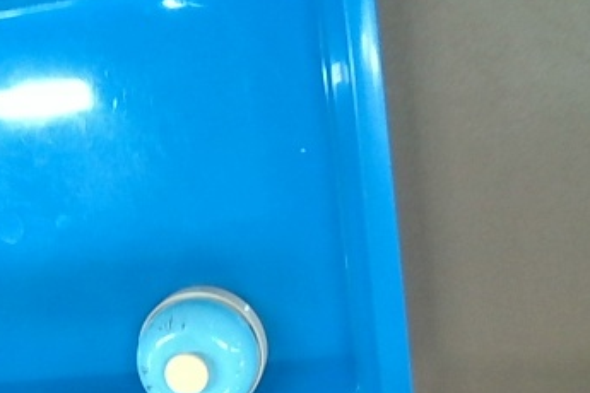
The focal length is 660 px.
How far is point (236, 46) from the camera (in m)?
0.316
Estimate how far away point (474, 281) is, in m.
0.320
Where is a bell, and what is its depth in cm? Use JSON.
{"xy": [197, 356], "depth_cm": 30.1}
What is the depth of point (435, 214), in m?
0.318
